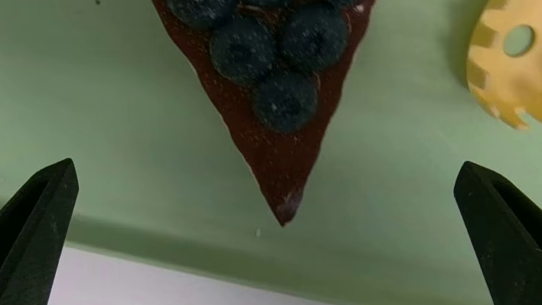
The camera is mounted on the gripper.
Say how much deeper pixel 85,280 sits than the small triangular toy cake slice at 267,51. 0.078 m
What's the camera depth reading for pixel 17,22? 0.164 m
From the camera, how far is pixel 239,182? 0.183 m
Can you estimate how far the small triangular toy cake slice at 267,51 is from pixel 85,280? 0.133 m
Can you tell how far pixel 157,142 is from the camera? 0.178 m
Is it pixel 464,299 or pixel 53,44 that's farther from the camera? pixel 464,299
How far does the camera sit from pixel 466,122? 0.178 m
